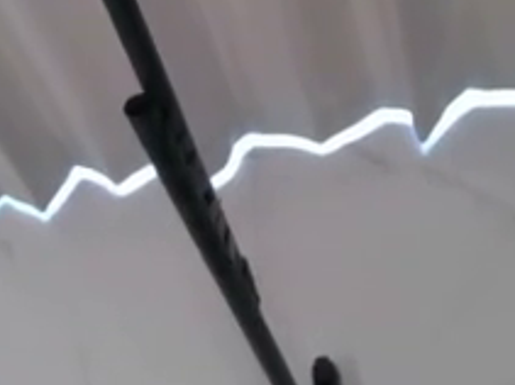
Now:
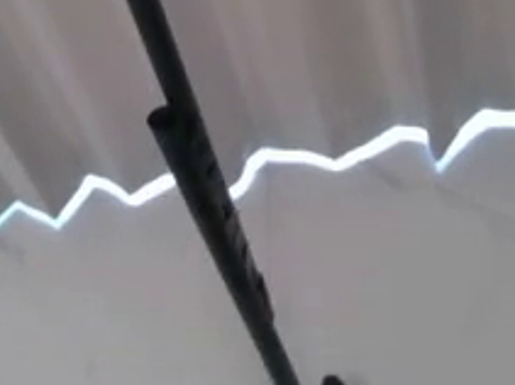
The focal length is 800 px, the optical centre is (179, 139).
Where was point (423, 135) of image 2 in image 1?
[408, 116]
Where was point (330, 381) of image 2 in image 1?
[321, 362]
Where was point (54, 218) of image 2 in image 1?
[42, 210]
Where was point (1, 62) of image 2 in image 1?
out of view
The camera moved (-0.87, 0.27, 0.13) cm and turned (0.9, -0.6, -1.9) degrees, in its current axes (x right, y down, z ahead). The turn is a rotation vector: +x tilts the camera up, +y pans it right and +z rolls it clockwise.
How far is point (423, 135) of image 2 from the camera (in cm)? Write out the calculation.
In image 1: (408, 116)
Lens distortion: small
Without the rotation = (408, 116) rotated by (-0.9, 0.6, 1.9) degrees = (417, 136)
Parallax in x = 417 - 423 = -6 px, too small to triangulate
Depth ≈ 145.5 cm
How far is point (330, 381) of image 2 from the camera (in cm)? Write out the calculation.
In image 1: (321, 362)
Lens distortion: small
Without the rotation = (321, 362) rotated by (-0.9, 0.6, 1.9) degrees = (323, 381)
Parallax in x = 323 - 330 = -7 px, too small to triangulate
Depth ≈ 117.9 cm
